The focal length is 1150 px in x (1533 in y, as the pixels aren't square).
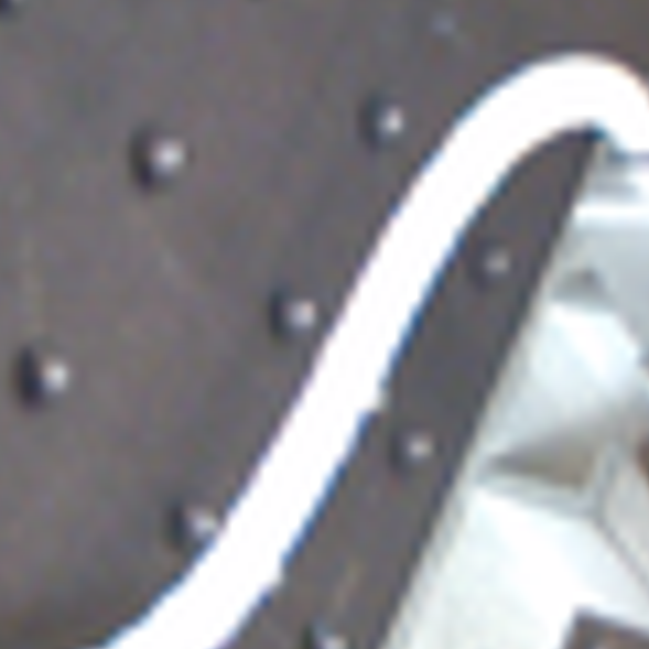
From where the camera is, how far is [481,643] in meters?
0.165

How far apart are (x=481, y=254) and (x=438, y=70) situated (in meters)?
0.022

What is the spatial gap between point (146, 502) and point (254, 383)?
18 millimetres

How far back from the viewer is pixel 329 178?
152mm

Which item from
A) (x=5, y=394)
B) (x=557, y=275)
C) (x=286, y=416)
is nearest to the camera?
(x=5, y=394)

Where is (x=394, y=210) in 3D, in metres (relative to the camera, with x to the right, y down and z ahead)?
(0.010, -0.012, 0.158)

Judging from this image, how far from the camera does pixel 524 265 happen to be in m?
0.171

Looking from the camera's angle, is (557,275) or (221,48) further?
(557,275)

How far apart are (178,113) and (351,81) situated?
2.6 centimetres

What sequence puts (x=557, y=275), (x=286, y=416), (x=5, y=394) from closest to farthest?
(x=5, y=394) < (x=286, y=416) < (x=557, y=275)

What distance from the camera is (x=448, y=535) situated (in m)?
0.162

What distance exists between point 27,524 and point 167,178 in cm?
3.6

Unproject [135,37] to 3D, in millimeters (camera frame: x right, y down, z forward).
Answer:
(-23, -26, 136)

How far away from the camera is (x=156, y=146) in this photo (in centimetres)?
13.8

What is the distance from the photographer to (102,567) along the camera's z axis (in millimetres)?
136

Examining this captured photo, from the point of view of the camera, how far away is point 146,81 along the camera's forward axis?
0.450ft

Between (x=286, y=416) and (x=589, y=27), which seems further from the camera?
(x=589, y=27)

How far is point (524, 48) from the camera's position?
17.0 cm

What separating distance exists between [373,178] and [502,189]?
0.024 m

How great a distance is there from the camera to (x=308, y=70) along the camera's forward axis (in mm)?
149

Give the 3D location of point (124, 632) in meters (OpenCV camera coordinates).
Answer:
(-0.024, 0.028, 0.138)

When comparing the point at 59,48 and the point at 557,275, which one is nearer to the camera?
the point at 59,48

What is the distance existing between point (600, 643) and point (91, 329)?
9.7cm
